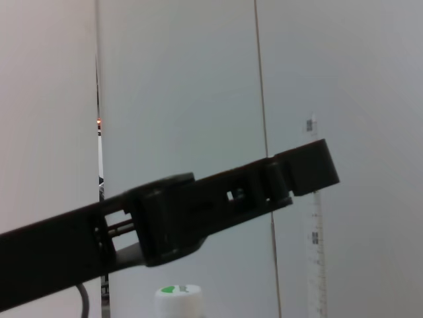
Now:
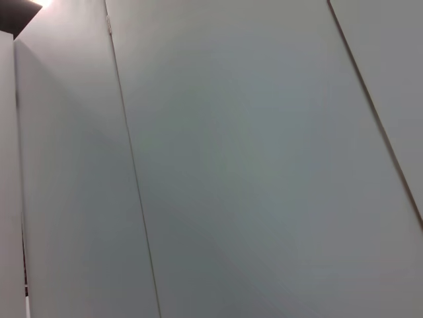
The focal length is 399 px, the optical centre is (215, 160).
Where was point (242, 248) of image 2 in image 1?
[408, 61]
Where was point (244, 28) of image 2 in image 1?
out of view
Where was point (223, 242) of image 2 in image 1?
[378, 52]
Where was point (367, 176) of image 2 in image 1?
out of view
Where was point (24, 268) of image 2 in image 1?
[97, 81]
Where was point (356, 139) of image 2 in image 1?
out of view
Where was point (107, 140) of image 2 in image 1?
out of view
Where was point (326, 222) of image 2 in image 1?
out of view
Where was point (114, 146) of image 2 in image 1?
out of view
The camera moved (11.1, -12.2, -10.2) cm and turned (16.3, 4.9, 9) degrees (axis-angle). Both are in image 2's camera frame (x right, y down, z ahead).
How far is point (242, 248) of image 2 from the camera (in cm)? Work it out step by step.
In image 1: (408, 61)
Lens distortion: small
Without the rotation = (408, 61) rotated by (-16.3, -4.9, -9) degrees = (353, 153)
Disparity in x = 353 − 242 = 111 px
Pixels from centre = 353 − 215 = 138 px
Depth = (focal length × move right − pixels from centre × move ahead) ÷ disparity = (399 × 11.1 − 138 × (-10.2)) ÷ 111 = (4428.9 − (-1407.6)) ÷ 111 = 5836.5 ÷ 111 = 52.6 cm
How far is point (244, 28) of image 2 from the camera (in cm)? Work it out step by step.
In image 1: out of view, so can't triangulate
Estimated depth ≈ 57.2 cm
